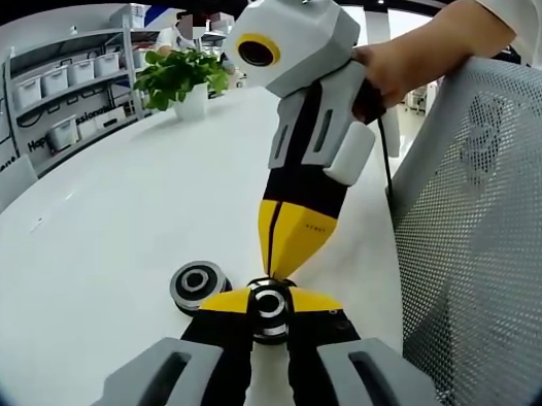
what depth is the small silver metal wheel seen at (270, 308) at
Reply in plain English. Estimated at 12.3 cm.
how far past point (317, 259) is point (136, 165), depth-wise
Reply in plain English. 24.2 cm farther.
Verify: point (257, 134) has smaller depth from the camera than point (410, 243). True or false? false
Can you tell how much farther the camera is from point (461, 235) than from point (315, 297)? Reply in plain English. Around 2.8 cm, I think.
